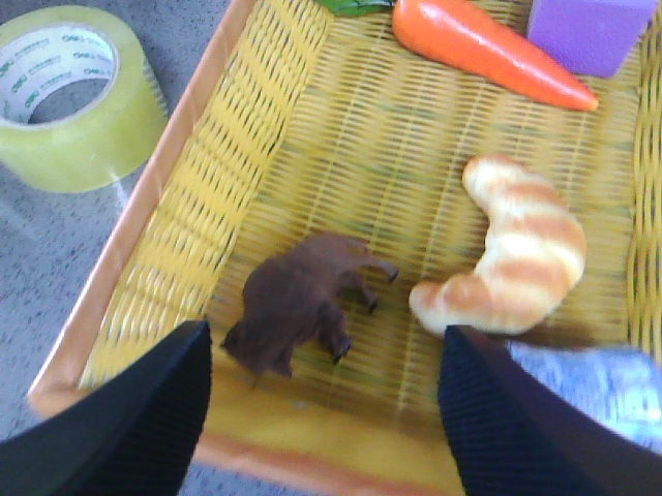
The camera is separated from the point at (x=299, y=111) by 32.7 centimetres.
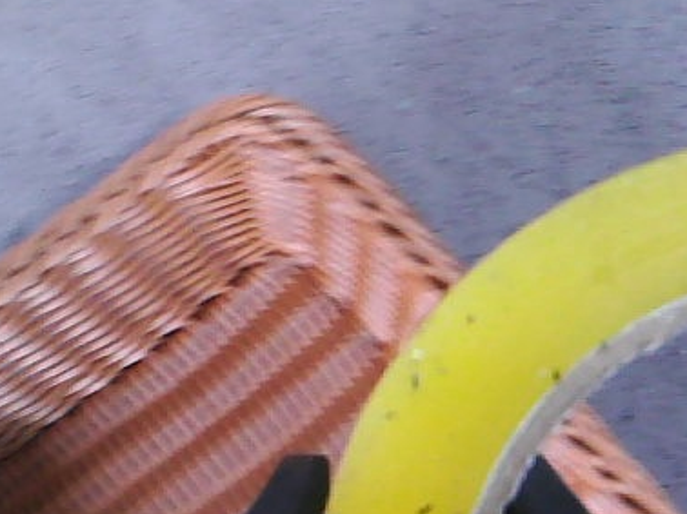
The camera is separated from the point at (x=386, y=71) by 39.5 centimetres.
